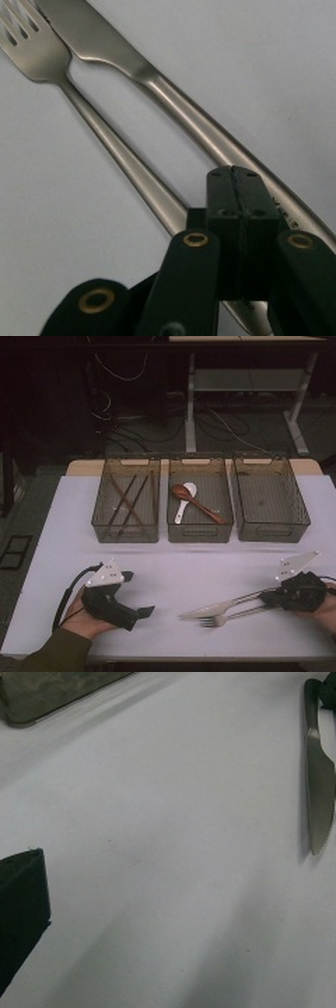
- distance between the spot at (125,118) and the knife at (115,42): 3.7 centimetres
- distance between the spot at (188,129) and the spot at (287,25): 6.8 centimetres
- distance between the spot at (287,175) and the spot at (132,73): 7.6 centimetres
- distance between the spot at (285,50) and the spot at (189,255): 10.5 centimetres
